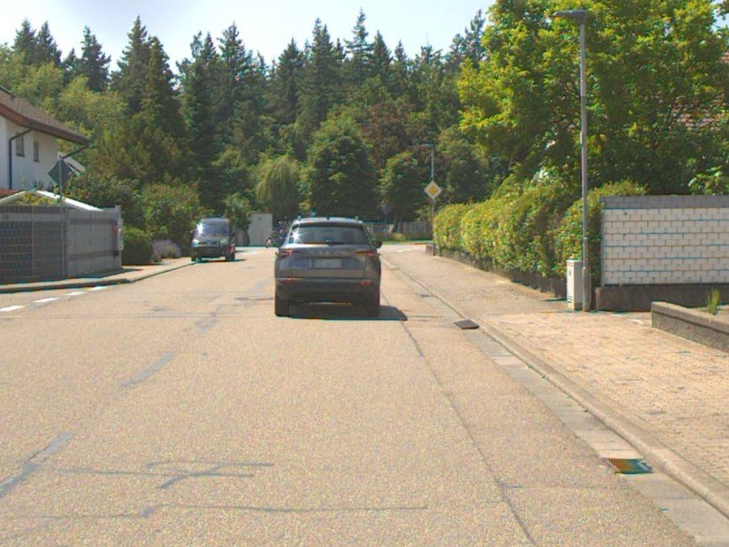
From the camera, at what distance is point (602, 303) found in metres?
22.7

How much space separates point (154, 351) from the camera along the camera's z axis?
1602 cm

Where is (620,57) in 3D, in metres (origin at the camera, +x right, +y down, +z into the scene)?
(4.73, -3.79, 24.92)

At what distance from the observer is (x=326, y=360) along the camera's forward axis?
15.1 m

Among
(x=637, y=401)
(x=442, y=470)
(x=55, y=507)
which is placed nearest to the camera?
(x=55, y=507)

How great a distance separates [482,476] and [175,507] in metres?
1.99

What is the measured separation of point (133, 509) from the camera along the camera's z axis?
7297 mm

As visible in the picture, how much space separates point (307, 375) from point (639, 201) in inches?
424

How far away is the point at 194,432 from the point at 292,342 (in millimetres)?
7414

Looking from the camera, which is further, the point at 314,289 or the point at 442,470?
the point at 314,289

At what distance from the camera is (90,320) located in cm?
2139

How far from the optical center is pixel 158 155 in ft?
256

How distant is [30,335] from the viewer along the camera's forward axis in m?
18.4

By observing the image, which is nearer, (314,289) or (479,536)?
(479,536)

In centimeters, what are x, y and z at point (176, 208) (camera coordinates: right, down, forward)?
(-905, -298, 6537)

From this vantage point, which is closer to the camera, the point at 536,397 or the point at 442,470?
the point at 442,470

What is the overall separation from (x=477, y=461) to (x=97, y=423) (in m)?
3.17

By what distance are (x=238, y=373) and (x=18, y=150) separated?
139 feet

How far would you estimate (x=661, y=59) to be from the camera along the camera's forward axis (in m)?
25.9

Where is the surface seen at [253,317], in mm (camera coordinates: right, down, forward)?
(-1808, 670, 22033)

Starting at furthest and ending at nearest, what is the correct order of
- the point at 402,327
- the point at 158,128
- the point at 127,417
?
1. the point at 158,128
2. the point at 402,327
3. the point at 127,417

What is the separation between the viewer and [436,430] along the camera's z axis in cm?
1015

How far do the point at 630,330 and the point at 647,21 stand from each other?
9.45 m
